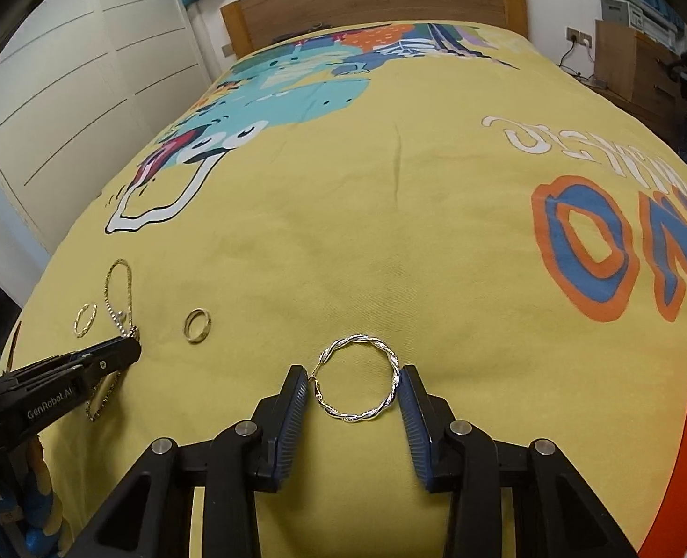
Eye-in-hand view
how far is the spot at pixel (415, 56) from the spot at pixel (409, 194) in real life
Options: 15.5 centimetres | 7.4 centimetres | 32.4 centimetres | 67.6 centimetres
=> 67.6 centimetres
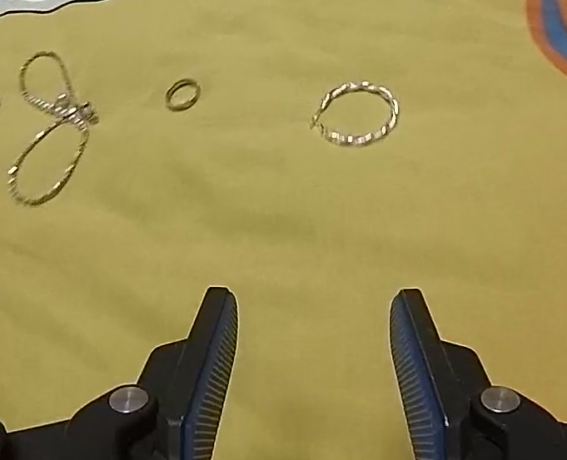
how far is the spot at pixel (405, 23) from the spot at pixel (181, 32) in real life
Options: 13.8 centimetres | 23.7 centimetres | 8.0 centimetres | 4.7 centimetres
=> 13.8 centimetres
